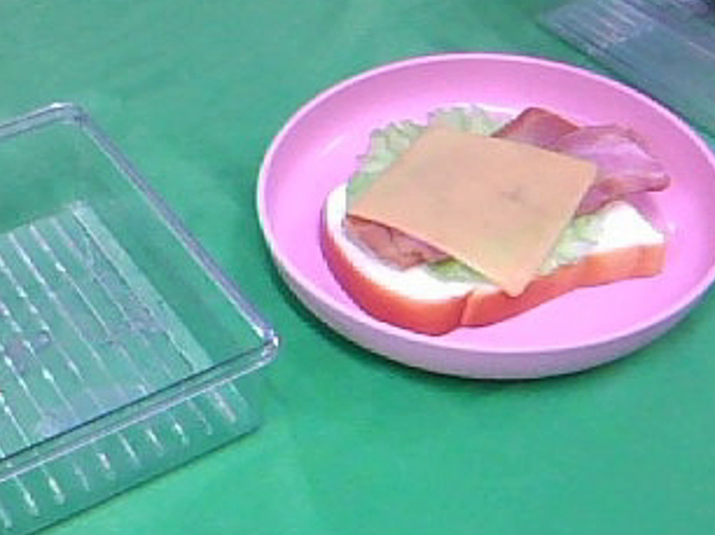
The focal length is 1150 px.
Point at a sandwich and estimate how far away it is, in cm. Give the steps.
Position in the image: (473, 216)
Opposite edges: (326, 258), (657, 159)
Size in the image = sqrt((657 - 326)**2 + (258 - 159)**2) = 345 px
Real size ~ 15.9 cm
Distance from the camera = focal length * real size / size in the image = 1150 * 15.9 / 345 = 53.0 cm
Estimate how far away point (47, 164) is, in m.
0.542
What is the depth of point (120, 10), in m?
0.681
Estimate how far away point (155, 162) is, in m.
0.586
